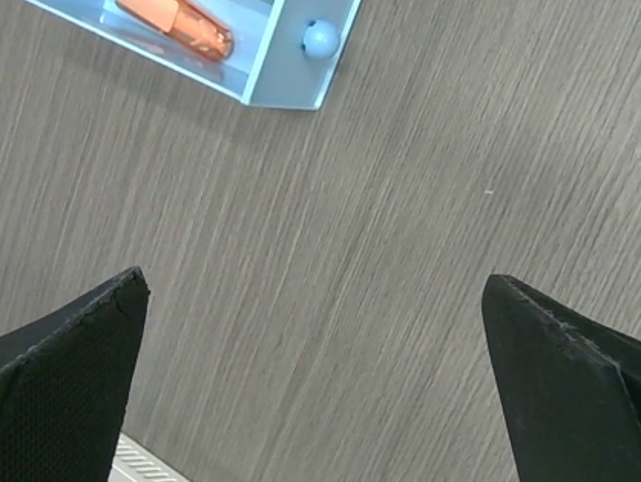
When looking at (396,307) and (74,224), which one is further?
(74,224)

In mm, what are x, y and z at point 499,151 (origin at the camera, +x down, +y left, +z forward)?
(-45, -89, 295)

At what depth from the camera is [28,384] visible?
9.0cm

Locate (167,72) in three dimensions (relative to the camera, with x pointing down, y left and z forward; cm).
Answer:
(-10.3, 9.3, 36.5)

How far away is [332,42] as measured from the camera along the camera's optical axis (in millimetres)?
280

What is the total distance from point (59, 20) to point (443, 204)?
0.284 meters

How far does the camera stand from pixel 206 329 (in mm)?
375

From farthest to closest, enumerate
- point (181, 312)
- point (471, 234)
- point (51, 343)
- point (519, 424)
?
point (181, 312) > point (471, 234) > point (519, 424) > point (51, 343)

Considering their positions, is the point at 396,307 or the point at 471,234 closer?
the point at 471,234

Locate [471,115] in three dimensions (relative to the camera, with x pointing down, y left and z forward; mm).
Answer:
(-63, -76, 298)

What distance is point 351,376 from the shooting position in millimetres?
340

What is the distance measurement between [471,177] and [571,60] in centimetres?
7.2

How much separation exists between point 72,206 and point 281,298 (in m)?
0.164

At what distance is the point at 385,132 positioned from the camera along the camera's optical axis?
0.317 metres

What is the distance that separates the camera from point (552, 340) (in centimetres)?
10.6

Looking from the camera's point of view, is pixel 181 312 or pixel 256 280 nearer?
pixel 256 280

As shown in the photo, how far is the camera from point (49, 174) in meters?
0.411

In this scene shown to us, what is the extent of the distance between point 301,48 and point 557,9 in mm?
123

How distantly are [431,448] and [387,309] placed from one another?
0.255ft

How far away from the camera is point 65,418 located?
0.103 m

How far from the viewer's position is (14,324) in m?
0.439

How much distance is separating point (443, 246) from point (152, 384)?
0.693 feet

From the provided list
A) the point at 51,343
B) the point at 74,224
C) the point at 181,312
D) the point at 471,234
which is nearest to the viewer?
the point at 51,343
